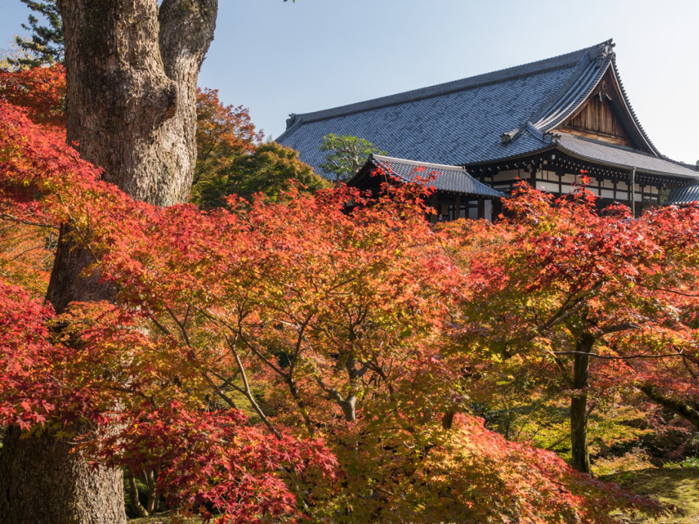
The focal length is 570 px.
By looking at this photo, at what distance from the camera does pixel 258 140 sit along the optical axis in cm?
1726

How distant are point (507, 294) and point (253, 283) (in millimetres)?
2251

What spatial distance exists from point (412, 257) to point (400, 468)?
6.89 ft

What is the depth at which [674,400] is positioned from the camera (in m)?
8.76

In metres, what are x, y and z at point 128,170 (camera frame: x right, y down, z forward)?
(-2.58, -1.07, 6.54)

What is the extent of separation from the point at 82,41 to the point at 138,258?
132 inches

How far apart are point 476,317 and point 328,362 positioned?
5.89ft

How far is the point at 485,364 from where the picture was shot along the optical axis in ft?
15.7

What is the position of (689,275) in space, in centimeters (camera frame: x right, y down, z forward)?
(350, 13, 592)

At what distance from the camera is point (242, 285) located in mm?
4577

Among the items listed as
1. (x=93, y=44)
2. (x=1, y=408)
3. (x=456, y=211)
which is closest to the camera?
(x=1, y=408)

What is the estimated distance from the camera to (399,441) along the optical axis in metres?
4.38

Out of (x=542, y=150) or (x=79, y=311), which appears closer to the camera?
(x=79, y=311)

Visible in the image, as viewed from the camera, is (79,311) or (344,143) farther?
(344,143)

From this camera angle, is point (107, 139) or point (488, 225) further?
point (488, 225)

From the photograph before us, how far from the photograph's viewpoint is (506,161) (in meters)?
20.6

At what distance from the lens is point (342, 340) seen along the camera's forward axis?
5621mm

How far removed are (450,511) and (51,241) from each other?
1206cm

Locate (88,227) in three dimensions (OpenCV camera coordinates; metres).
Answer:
(-2.29, -0.30, 4.91)

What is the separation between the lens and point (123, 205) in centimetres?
493

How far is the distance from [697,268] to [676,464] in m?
5.83

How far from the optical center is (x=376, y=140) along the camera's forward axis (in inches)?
1147

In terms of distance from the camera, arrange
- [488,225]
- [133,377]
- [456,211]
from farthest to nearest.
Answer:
[456,211]
[488,225]
[133,377]
